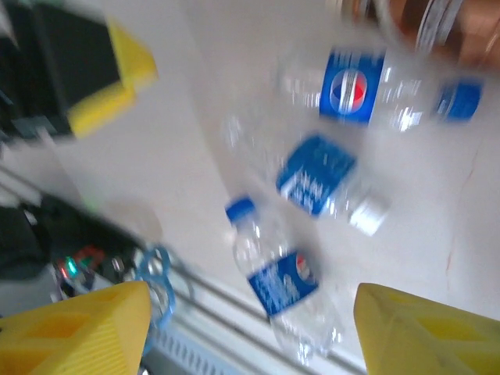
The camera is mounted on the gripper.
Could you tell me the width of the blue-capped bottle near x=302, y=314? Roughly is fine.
55 mm or so.
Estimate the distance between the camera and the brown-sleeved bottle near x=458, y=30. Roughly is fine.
Its depth is about 207 mm.
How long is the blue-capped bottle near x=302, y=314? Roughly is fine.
Around 167 mm, longest side.
